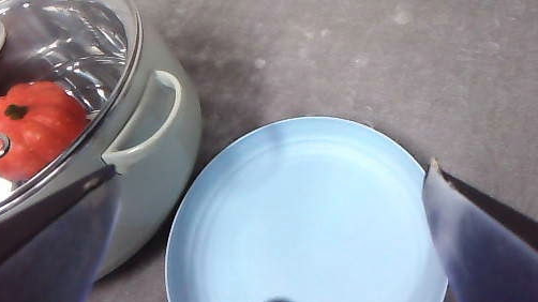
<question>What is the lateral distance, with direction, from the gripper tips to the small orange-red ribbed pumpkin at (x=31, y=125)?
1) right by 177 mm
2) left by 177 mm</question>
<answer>2</answer>
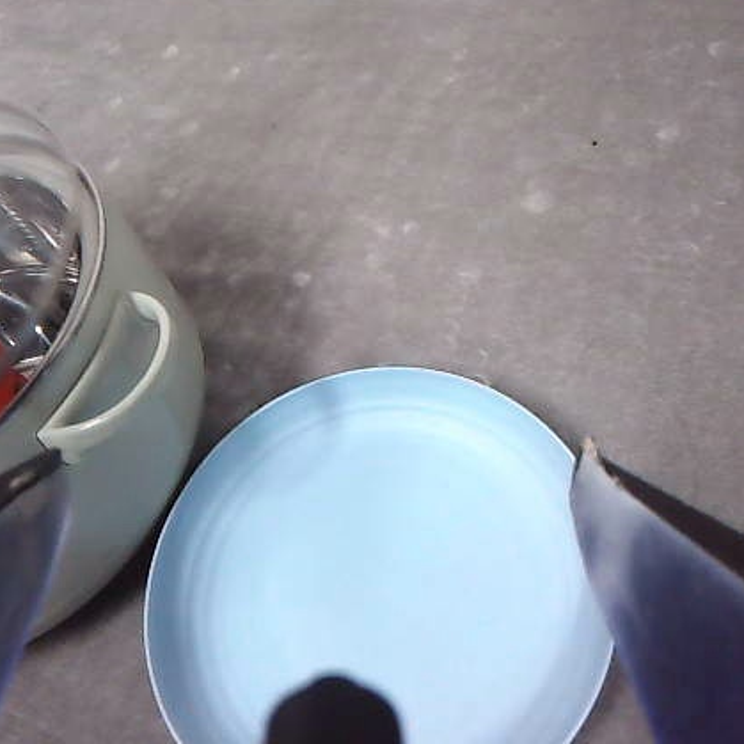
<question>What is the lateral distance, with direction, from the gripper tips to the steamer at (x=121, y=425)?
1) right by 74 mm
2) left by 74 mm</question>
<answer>2</answer>
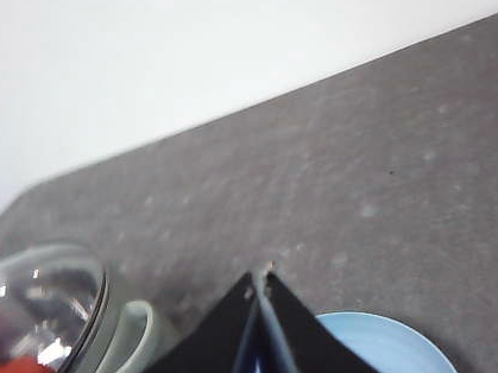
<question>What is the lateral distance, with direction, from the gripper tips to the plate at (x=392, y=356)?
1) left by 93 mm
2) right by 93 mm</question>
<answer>2</answer>
